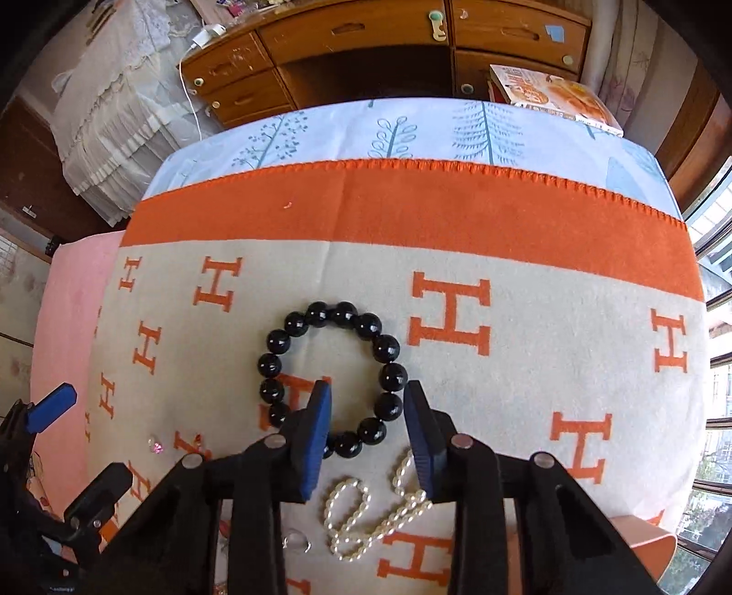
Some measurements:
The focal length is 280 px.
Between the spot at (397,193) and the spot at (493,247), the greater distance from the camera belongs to the spot at (397,193).
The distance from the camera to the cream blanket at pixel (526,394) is 13.0 cm.
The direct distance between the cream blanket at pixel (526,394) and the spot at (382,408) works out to 8.0 cm.
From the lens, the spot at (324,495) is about 14.0 cm away.
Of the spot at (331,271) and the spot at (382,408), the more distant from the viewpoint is the spot at (331,271).
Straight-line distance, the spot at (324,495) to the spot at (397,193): 20.1 cm.
